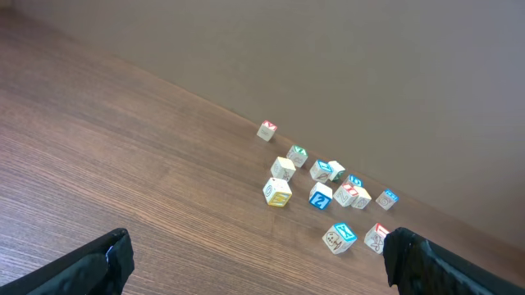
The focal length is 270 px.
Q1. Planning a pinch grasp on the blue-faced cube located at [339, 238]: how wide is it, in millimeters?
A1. Roughly 42 millimeters.

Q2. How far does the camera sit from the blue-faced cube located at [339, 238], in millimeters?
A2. Roughly 374 millimeters.

